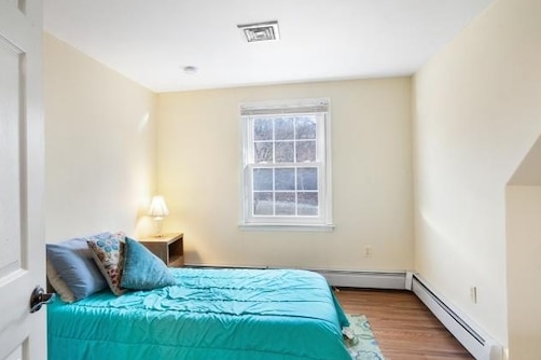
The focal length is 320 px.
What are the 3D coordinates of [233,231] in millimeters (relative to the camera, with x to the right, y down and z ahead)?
(-439, 591, 3745)

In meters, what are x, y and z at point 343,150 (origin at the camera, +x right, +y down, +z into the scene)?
(0.78, -0.33, 3.59)

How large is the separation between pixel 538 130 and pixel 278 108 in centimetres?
238

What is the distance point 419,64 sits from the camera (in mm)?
3098

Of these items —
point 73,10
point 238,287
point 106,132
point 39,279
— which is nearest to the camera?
point 39,279

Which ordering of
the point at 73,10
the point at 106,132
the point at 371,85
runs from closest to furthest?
the point at 73,10
the point at 106,132
the point at 371,85

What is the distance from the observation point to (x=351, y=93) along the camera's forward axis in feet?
11.7

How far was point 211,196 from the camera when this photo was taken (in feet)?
12.3

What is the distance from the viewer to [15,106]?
82 centimetres

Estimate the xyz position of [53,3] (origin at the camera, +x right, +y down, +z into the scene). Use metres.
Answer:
(-1.27, -1.03, 1.78)

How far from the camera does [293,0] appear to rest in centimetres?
188

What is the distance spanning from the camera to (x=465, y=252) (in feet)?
8.09

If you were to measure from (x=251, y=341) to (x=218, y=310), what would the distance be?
271 mm

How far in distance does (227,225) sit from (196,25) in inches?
89.1

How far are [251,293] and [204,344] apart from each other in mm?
518

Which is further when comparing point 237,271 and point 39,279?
point 237,271

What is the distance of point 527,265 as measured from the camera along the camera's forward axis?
1.95 meters

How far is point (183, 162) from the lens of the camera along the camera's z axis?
149 inches

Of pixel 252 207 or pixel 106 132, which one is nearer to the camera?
pixel 106 132

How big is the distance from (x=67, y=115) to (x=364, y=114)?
2828mm

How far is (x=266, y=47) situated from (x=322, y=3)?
703mm

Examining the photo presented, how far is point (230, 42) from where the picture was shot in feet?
7.91

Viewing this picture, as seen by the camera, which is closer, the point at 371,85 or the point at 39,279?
the point at 39,279
